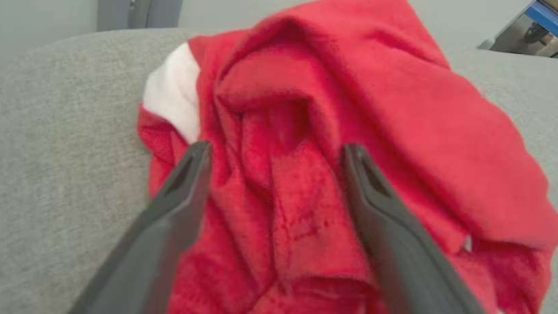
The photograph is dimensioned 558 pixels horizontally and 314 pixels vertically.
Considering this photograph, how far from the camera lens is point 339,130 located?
0.106 meters

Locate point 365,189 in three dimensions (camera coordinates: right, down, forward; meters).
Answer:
(0.022, 0.008, 0.089)

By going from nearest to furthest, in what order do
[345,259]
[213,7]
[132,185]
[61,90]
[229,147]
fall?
[345,259]
[229,147]
[132,185]
[61,90]
[213,7]

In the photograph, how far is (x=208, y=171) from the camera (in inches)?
3.99

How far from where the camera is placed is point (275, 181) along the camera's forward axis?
10.4 cm

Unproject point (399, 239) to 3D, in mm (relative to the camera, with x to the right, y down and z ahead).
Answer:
(26, 18, 77)

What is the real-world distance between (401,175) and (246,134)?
51mm

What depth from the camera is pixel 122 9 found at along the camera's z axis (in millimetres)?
416

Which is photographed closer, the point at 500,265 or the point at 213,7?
the point at 500,265

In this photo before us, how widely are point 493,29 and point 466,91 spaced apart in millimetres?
978

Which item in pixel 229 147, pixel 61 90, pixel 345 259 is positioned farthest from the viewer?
pixel 61 90

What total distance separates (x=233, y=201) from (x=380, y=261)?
0.047 m

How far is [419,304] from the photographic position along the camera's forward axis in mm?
65

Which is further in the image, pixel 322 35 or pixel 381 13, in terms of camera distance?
pixel 381 13

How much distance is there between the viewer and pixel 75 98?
0.156 metres

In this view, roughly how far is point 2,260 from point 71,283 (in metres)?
0.031

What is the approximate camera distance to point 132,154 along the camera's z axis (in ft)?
0.470

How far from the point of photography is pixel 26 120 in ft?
0.487

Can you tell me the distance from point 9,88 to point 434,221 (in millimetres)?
204

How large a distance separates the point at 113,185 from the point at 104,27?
0.390 meters

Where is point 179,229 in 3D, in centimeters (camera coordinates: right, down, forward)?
(-2.4, 1.8, 8.3)

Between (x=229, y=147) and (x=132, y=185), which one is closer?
(x=229, y=147)

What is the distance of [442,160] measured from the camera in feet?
0.343
